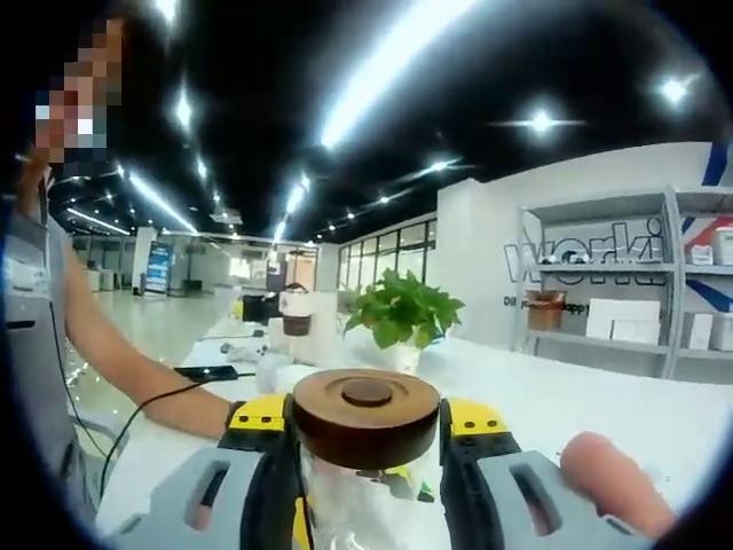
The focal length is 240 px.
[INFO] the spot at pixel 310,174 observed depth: 137.4 in
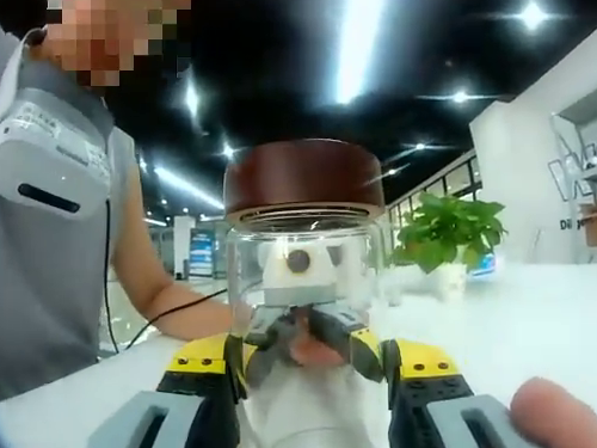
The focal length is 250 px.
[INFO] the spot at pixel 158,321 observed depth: 13.6 in
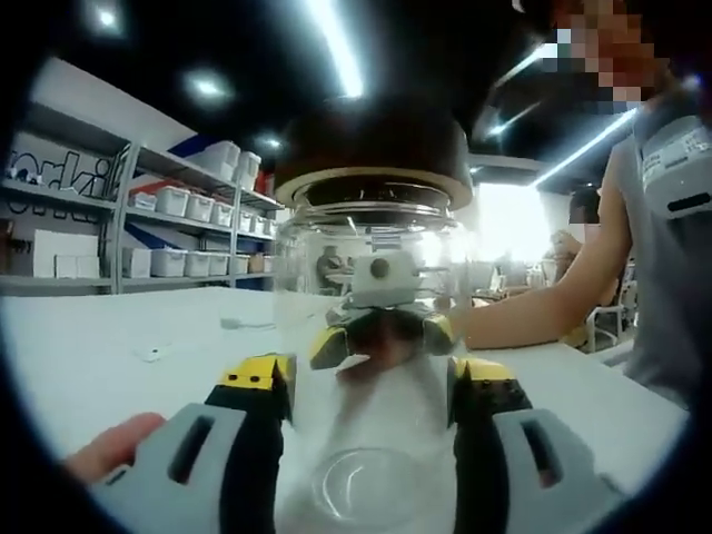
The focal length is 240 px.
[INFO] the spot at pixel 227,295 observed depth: 31.7 in
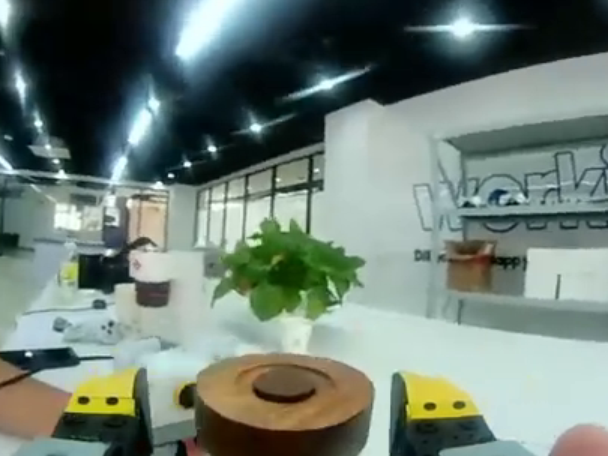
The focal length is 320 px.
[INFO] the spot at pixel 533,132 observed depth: 68.0 in
